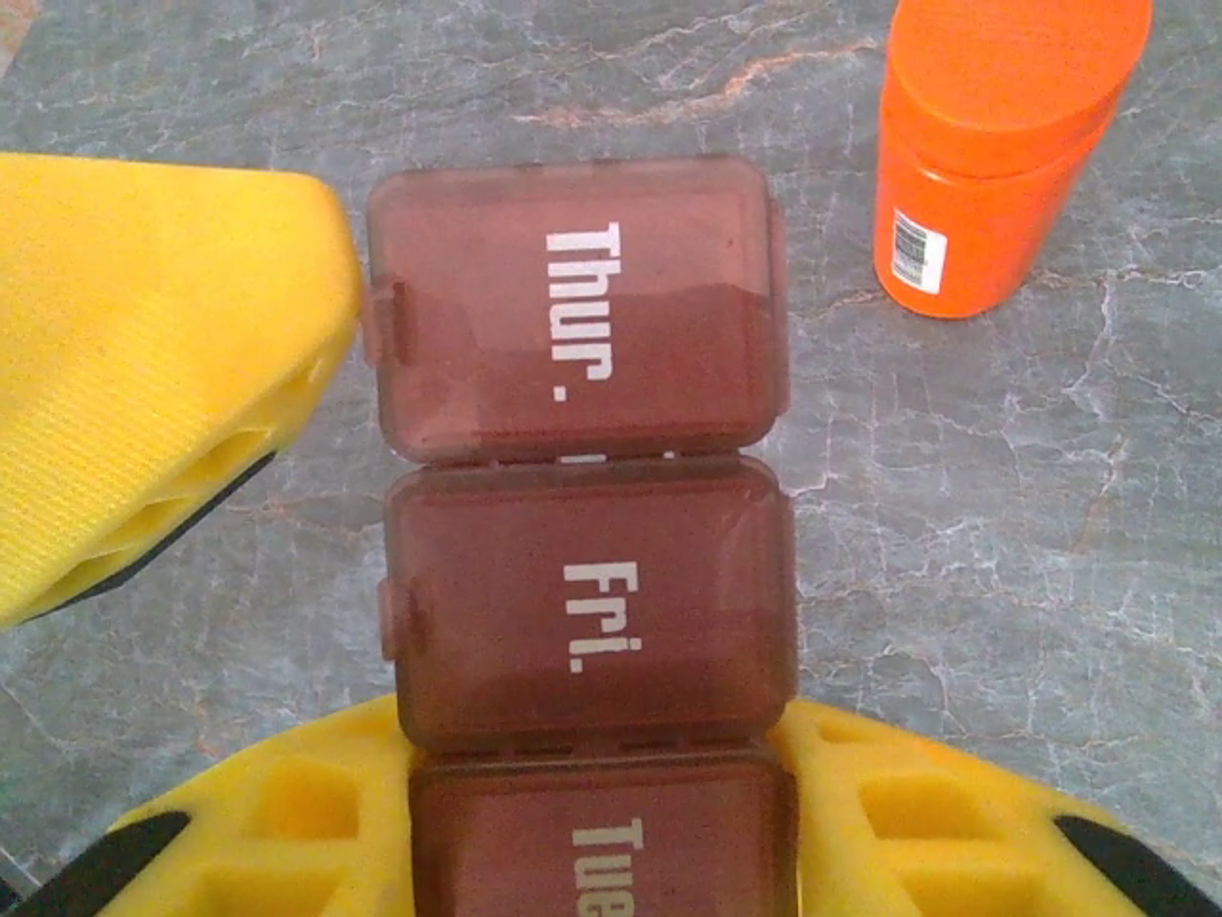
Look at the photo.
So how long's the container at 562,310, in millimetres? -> Roughly 40 millimetres at its longest.
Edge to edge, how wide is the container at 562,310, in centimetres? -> About 2.7 centimetres across.
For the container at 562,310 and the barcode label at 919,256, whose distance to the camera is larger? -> The barcode label is deeper.
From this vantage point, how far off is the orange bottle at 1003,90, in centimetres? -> 15.7 centimetres.
